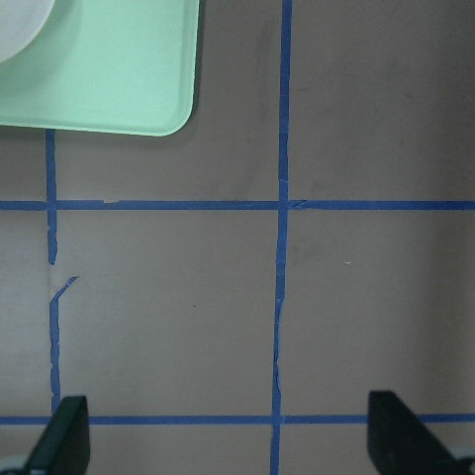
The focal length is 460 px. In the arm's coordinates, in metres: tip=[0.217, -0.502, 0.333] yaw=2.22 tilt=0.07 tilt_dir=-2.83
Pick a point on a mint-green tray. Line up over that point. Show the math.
Mint-green tray: at (108, 66)
Spot straight below the gripper: (198, 282)
Error right in the picture ≈ -0.085 m
Error up in the picture ≈ 0.220 m
Picture right, in the arm's axes = (cos(yaw), sin(yaw)) = (cos(2.22), sin(2.22)) = (-0.605, 0.797)
Picture up, in the arm's axes = (-sin(yaw), cos(yaw)) = (-0.797, -0.605)
Move = error right × picture right + error up × picture up = -0.085 × (-0.605, 0.797) + 0.220 × (-0.797, -0.605) = (-0.124, -0.201) m
New position = tip + move = (0.217, -0.502) + (-0.124, -0.201) = (0.093, -0.703) m
Length of the move = √((-0.124)² + (-0.201)²) = 0.236 m
Lined up before moving (within 0.02 m)? 0.236 ≥ 0.02, so no
